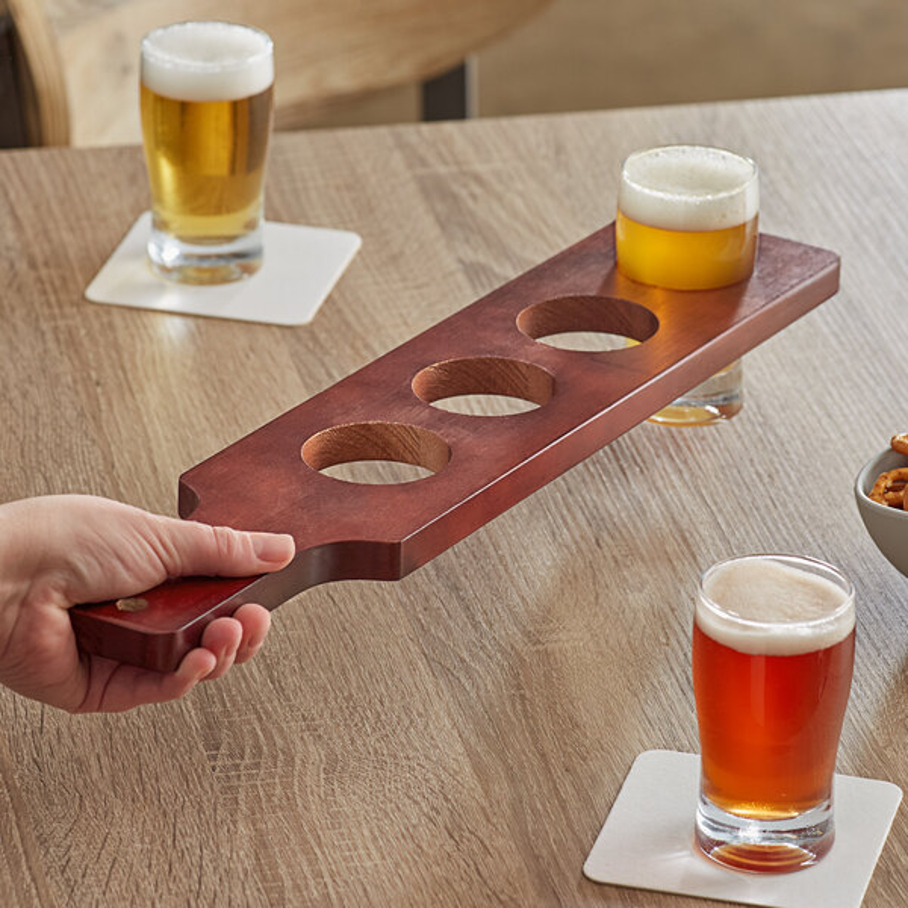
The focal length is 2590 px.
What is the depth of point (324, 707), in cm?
88.0
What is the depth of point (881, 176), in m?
1.268
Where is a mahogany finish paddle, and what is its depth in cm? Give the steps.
Position in the image: (453, 438)
Edge pixels: (77, 631), (822, 250)
Apparent size = sqrt((822 - 77)**2 + (631 - 250)**2) = 837 px
True size ~ 30.7 cm
Distance from the camera = focal length * true size / apparent size = 2590 * 30.7 / 837 = 95.0 cm
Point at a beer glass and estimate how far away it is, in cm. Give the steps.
Position in the image: (769, 707)
Edge pixels: (760, 870), (778, 556)
Apparent size = sqrt((778 - 760)**2 + (870 - 556)**2) = 315 px
True size ~ 9.6 cm
Distance from the camera = focal length * true size / apparent size = 2590 * 9.6 / 315 = 78.9 cm
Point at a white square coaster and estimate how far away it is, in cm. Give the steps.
Position in the image: (236, 300)
Edge pixels: (85, 291), (348, 264)
Apparent size = sqrt((348 - 85)**2 + (291 - 264)**2) = 264 px
True size ~ 11.9 cm
Distance from the camera = focal length * true size / apparent size = 2590 * 11.9 / 264 = 116.7 cm
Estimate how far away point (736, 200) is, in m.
1.029
